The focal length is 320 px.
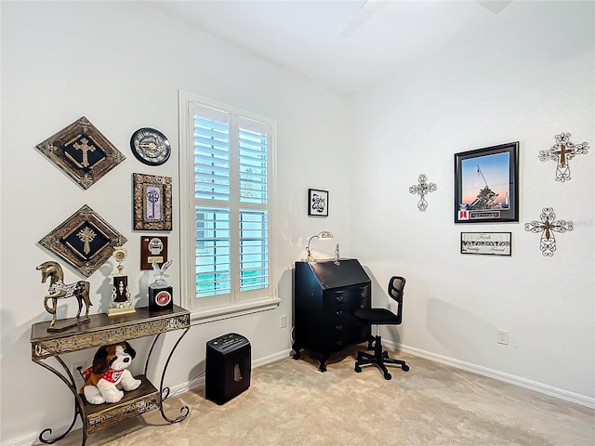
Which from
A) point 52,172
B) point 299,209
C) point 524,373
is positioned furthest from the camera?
point 299,209

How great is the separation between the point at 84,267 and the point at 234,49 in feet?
7.63

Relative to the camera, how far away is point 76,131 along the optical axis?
2207 mm

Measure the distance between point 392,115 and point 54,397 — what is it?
13.1 ft

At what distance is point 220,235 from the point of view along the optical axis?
2.94 m

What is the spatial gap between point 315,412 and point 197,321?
1.21 m

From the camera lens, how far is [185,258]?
2.71 m

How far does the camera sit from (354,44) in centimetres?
311

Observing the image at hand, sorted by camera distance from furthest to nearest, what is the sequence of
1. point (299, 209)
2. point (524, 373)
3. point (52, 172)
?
point (299, 209) > point (524, 373) > point (52, 172)

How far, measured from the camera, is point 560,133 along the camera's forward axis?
2.61m

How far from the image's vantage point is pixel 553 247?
263 cm

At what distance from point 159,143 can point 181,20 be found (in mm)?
1082

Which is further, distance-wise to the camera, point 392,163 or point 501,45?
point 392,163

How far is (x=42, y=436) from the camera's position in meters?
2.05

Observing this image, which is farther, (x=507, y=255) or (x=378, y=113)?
(x=378, y=113)

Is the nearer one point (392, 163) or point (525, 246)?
point (525, 246)

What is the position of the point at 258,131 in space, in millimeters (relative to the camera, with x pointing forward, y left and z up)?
(3256, 391, 928)

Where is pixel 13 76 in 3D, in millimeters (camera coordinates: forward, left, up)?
(2000, 1768, 912)

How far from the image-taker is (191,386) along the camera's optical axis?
2740mm

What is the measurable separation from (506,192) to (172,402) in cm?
332

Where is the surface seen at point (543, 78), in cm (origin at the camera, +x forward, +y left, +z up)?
(269, -206, 121)

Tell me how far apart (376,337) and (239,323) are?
4.44 ft

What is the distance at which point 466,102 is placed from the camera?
124 inches
